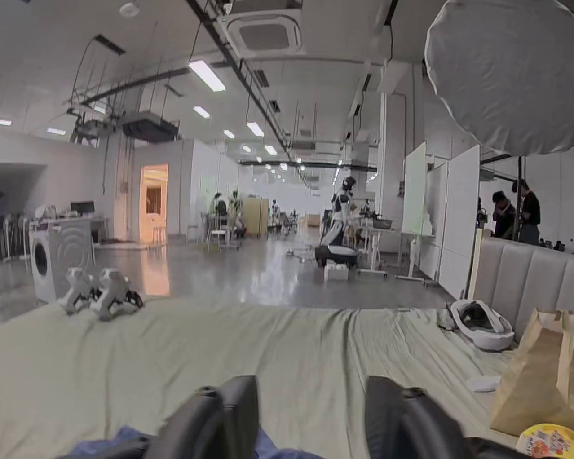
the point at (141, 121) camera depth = 5.683 metres
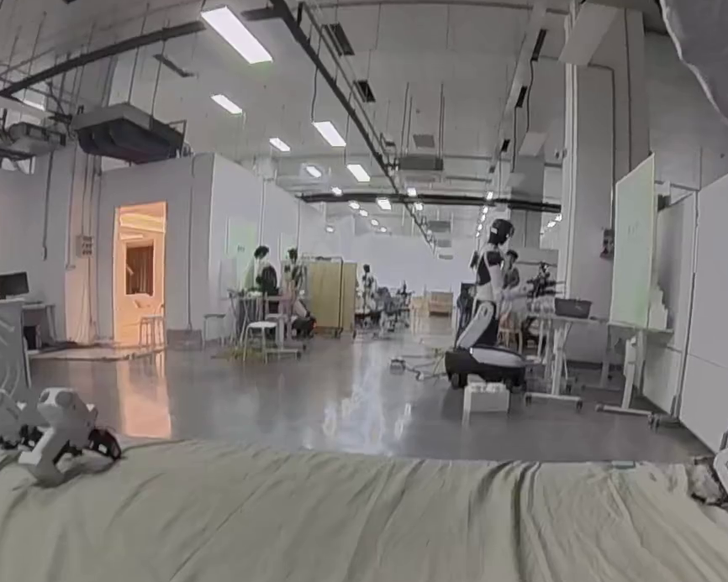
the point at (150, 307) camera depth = 7.243 metres
